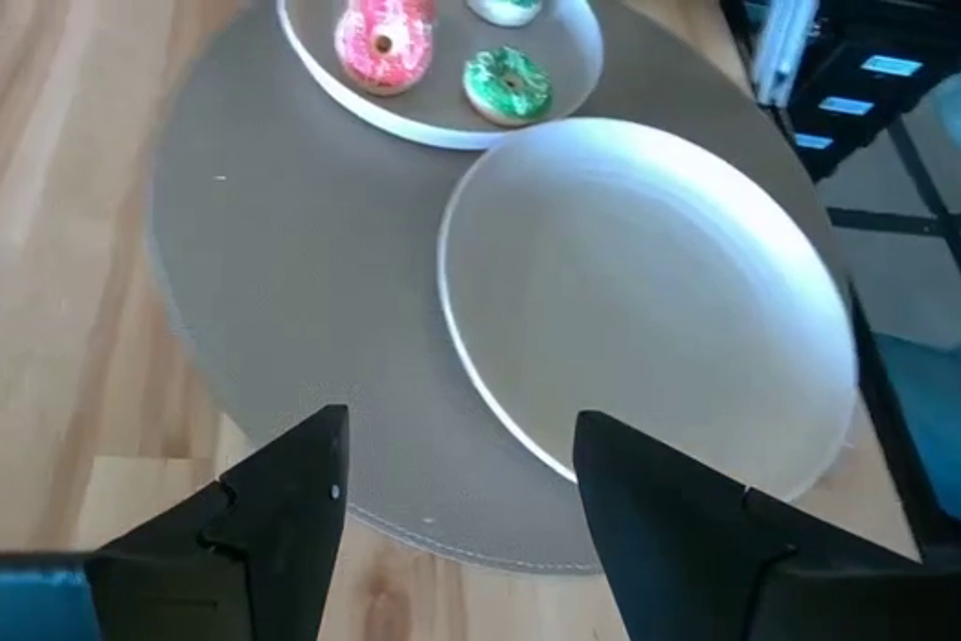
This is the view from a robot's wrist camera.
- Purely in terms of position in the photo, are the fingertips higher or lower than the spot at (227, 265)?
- Lower.
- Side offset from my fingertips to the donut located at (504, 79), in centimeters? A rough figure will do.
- 4 cm right.
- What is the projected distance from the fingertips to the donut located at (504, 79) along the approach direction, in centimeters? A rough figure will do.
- 27 cm.
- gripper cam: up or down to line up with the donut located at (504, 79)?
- Up.
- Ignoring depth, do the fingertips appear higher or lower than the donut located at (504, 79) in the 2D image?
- Lower.
